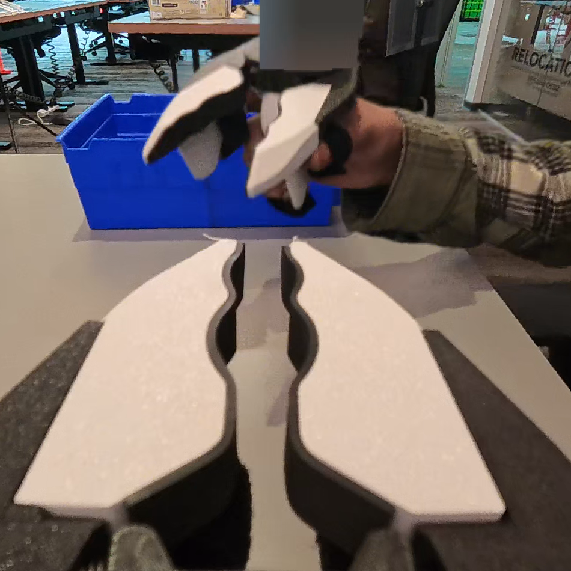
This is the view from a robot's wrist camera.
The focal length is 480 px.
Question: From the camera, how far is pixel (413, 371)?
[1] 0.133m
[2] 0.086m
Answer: [2]

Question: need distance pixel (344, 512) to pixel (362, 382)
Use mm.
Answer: 21mm.

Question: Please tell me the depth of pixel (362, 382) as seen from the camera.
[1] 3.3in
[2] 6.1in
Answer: [1]

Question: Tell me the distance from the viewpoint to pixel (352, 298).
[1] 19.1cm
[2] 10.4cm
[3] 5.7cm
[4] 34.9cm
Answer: [2]

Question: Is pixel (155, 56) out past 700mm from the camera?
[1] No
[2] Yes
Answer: [2]

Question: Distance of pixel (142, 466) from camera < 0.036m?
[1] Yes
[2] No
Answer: [2]

